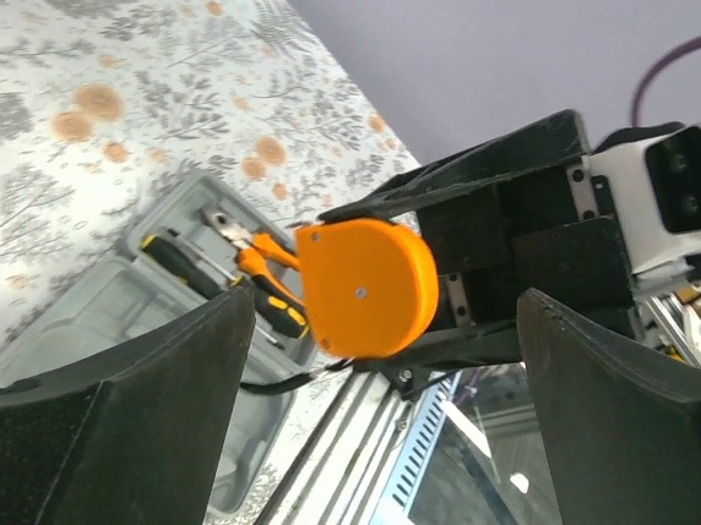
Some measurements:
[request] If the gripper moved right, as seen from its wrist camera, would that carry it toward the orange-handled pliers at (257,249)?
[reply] no
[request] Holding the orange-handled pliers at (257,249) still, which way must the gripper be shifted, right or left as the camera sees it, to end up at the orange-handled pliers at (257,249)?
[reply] left
